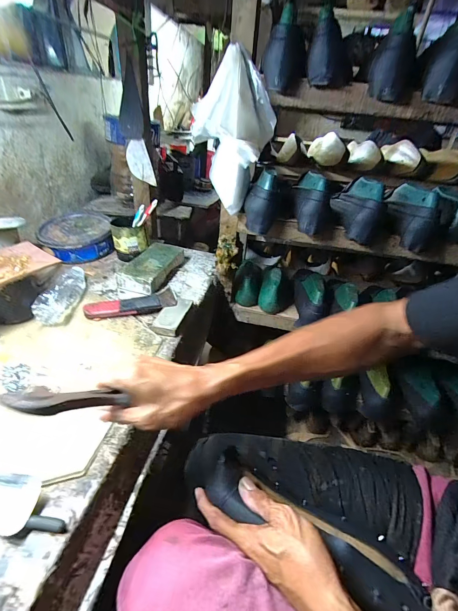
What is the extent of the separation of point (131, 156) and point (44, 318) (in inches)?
18.86

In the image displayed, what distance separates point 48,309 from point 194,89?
6.690 ft

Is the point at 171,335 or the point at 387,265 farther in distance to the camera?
the point at 387,265

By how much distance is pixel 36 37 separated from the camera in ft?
3.334

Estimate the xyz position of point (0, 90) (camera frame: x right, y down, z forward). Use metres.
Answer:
(-0.575, -0.542, 0.742)

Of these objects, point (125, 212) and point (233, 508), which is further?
point (125, 212)

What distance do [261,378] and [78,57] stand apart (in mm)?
1360

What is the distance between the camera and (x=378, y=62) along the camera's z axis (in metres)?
0.473

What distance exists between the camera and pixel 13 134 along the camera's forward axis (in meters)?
0.822

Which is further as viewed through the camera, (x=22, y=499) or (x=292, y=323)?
(x=292, y=323)

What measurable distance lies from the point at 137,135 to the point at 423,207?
0.673m

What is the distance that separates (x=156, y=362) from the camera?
34.9 cm

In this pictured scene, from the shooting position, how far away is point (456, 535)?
33.1 cm

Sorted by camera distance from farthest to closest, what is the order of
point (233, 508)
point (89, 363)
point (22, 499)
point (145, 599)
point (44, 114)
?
point (44, 114), point (89, 363), point (233, 508), point (22, 499), point (145, 599)

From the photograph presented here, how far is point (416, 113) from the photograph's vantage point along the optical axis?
50.7 cm

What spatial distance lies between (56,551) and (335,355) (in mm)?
358

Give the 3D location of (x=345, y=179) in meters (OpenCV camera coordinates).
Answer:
(0.327, -0.354, 0.828)

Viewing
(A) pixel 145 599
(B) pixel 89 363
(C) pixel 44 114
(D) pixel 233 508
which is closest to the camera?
(A) pixel 145 599

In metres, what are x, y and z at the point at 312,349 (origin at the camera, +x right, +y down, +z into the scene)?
(0.101, 0.053, 0.357)

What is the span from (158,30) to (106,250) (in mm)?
1511

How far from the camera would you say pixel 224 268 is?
70.0 cm

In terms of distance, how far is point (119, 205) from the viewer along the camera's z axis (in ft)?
3.375

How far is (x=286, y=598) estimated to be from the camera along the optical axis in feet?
0.929
